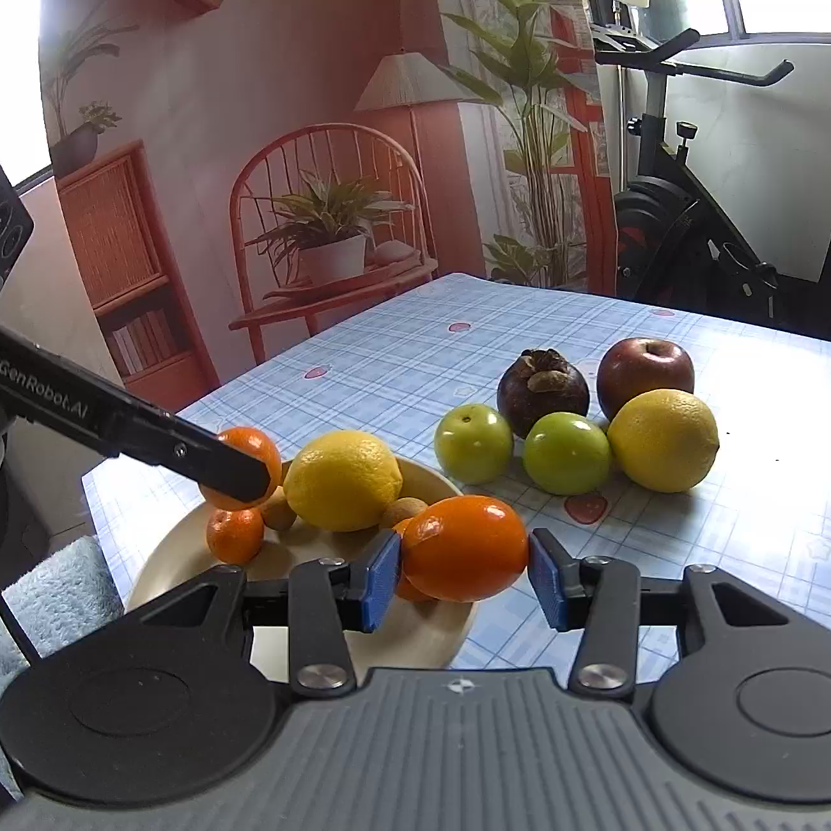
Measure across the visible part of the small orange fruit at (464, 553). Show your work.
Real size ≈ 3.2 cm
Edge pixels: (462, 496), (466, 601)
Size in pixels = sqrt((466 - 462)^2 + (601 - 496)^2) = 105 px
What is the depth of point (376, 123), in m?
0.82
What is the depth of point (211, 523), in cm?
24.0
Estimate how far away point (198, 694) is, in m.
0.05
